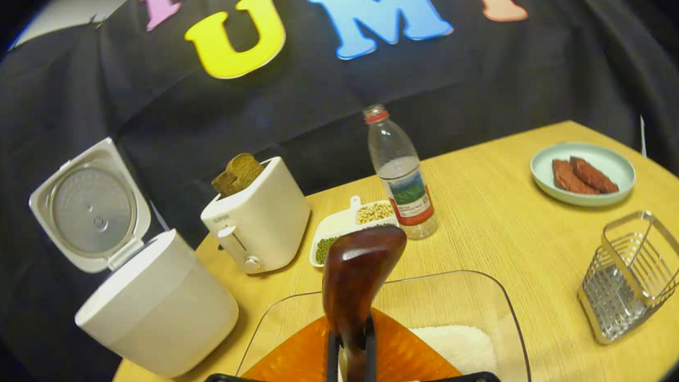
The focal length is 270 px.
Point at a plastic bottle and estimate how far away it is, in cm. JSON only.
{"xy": [392, 153], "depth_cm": 33.5}
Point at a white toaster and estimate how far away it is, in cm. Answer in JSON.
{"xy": [254, 218], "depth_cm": 41.0}
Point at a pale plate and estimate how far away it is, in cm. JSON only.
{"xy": [566, 151], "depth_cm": 40.7}
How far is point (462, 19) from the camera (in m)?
0.524
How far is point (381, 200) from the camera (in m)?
0.539
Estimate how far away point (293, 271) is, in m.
0.452
